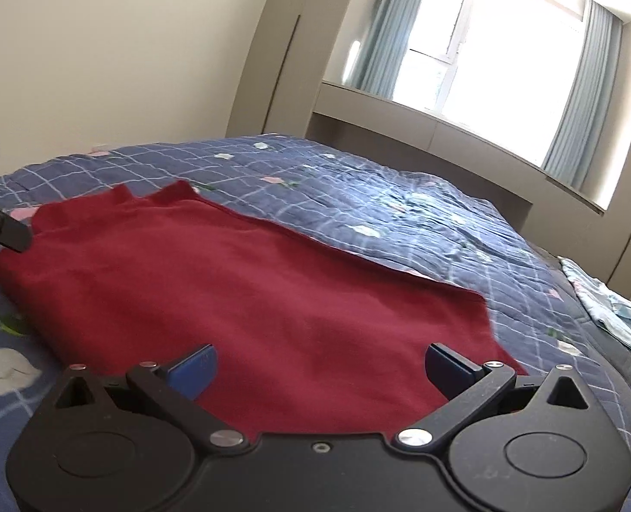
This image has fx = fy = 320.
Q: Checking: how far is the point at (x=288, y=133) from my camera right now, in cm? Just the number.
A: 185.2
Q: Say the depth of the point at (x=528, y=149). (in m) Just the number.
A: 1.799
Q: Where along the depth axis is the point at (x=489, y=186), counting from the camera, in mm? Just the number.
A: 1642
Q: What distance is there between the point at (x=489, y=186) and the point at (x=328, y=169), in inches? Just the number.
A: 48.4
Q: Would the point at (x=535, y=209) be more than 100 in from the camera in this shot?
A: no
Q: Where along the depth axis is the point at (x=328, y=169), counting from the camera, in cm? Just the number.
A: 90.0
